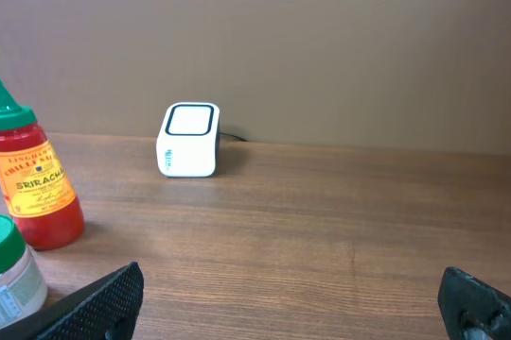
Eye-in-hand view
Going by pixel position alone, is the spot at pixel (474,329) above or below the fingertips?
below
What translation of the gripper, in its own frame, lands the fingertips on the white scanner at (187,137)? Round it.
left: 16 centimetres, then down: 8 centimetres, then forward: 38 centimetres
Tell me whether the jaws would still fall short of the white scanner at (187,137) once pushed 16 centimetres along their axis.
yes
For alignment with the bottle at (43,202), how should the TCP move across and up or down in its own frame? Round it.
left: 26 centimetres, then down: 9 centimetres
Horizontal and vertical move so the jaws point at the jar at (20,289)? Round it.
left: 22 centimetres, then down: 12 centimetres
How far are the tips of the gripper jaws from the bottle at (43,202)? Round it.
34 centimetres
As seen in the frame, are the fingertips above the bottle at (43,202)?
no
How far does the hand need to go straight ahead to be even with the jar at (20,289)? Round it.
11 centimetres
